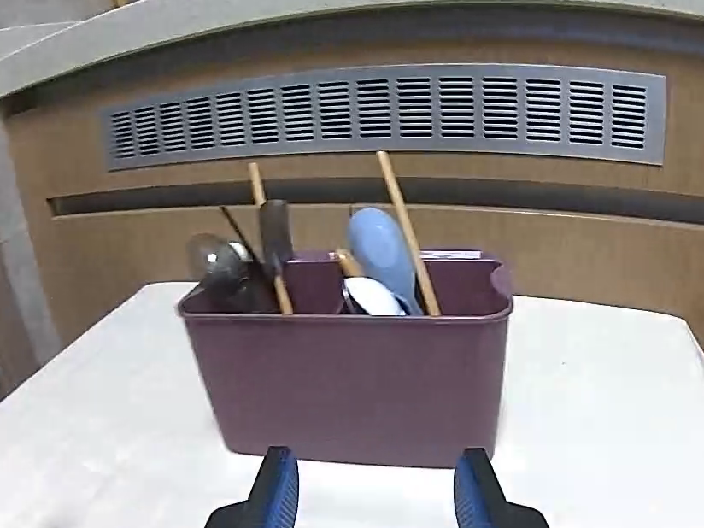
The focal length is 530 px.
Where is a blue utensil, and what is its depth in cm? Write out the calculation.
Location: (373, 235)
Endpoints: (357, 212), (417, 302)
Size in the image = √((417 − 357)² + (302 − 212)²) = 108 px
Real size ≈ 7.0 cm
Distance = focal length × real size / size in the image = 530 × 7.0 / 108 = 34.4 cm
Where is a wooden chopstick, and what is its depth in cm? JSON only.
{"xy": [420, 273], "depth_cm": 31.9}
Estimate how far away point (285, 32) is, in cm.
43.0
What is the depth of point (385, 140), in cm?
45.6
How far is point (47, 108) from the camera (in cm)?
53.9
